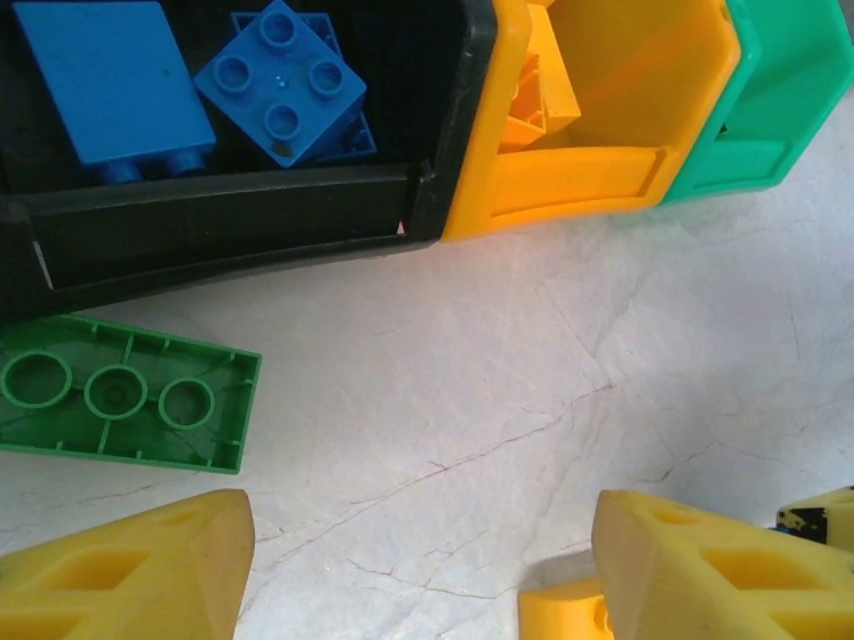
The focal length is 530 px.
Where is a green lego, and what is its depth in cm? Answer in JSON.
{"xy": [96, 390], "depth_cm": 12.4}
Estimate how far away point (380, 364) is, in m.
0.184
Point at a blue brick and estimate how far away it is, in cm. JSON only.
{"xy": [108, 56], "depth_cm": 12.3}
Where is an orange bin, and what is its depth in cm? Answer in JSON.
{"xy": [650, 63], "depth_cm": 21.2}
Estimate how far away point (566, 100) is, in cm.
20.5
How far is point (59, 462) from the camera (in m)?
0.132
